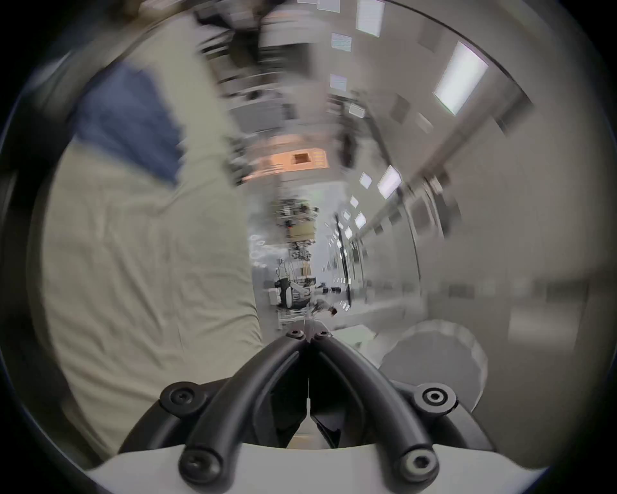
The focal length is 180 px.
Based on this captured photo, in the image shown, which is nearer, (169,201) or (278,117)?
(169,201)

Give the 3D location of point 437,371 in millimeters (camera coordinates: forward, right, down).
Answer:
(813, 838, 809)

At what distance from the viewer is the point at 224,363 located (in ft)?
2.060

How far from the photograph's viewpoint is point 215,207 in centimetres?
69.2

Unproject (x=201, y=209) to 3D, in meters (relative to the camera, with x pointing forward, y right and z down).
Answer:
(0.570, -0.382, -0.135)

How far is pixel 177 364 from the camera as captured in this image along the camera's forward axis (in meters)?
0.351

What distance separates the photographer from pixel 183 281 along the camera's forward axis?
45.4cm

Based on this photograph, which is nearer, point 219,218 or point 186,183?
point 186,183

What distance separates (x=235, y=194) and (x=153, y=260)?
2.250ft

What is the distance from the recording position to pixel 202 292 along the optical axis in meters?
0.560

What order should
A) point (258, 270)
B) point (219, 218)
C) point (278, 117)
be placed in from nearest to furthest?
point (219, 218) < point (278, 117) < point (258, 270)

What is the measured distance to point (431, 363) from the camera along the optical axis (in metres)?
0.879

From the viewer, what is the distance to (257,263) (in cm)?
335.4

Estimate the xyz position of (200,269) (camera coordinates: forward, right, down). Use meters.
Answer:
(0.557, -0.372, 0.075)

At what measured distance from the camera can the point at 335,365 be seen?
0.228 ft

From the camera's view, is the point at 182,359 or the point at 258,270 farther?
the point at 258,270

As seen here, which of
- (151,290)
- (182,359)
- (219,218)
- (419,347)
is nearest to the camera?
(151,290)

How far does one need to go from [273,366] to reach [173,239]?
503 mm

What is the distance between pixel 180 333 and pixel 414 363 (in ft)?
4.438

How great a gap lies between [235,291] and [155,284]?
55.8 centimetres

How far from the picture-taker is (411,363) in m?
0.976

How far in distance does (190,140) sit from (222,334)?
0.753 metres

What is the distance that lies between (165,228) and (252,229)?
2819 mm
